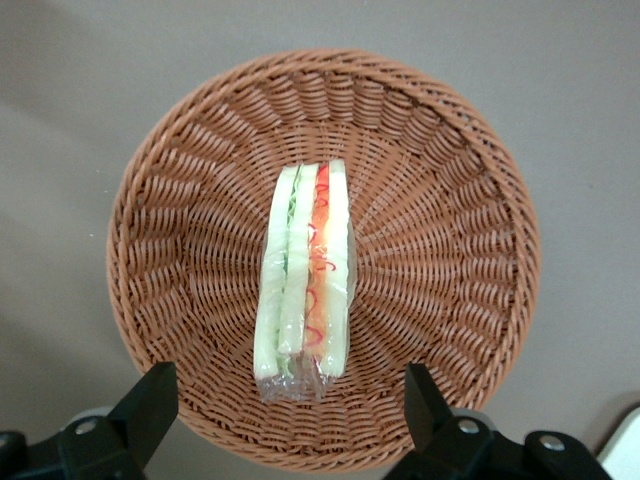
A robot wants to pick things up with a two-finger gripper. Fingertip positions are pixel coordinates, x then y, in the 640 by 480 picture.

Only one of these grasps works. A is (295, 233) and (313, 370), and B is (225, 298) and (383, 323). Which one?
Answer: B

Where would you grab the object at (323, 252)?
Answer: [[243, 268], [371, 260]]

